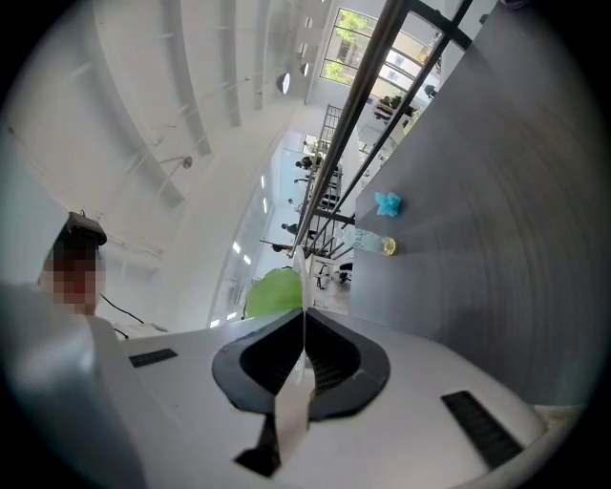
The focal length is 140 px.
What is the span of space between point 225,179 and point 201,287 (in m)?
2.217

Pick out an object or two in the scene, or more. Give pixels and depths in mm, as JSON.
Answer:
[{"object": "vegetable", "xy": [272, 290], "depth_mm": 118}]

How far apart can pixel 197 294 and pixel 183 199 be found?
6.045 feet

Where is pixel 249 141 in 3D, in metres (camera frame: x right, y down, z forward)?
(-1.452, -2.543, 3.158)

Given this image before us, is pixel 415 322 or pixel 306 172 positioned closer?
pixel 415 322

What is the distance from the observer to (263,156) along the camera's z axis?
3.177m

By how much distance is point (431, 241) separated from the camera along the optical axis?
0.932 ft

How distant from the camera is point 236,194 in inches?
107.97

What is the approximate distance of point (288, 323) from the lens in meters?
0.086

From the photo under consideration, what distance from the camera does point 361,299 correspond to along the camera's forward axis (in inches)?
20.83

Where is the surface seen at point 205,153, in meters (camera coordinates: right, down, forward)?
(-2.340, -2.037, 2.666)

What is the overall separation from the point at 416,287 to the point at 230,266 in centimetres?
445.2

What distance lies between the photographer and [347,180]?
10.358ft

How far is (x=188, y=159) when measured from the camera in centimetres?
150.3

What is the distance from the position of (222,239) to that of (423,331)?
285.6 cm

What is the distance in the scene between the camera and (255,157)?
10.184 feet

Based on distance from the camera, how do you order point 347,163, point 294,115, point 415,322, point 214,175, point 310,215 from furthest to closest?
point 294,115 → point 347,163 → point 214,175 → point 310,215 → point 415,322

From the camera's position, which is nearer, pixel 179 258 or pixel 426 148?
pixel 426 148
